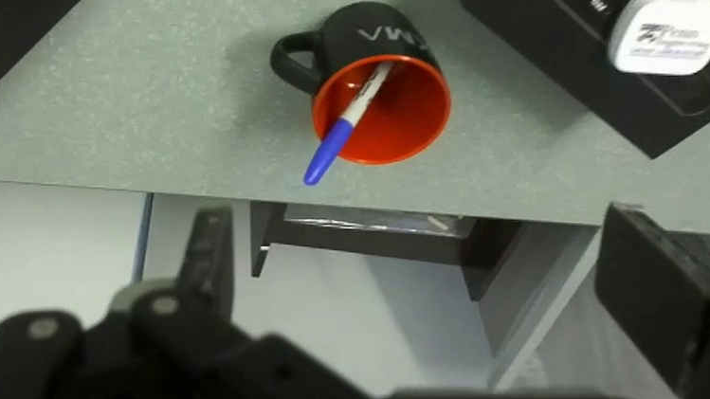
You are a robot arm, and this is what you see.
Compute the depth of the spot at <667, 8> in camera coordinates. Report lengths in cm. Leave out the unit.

40.9

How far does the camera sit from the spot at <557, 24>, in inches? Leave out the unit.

16.7

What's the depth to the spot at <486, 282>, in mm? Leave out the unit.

779

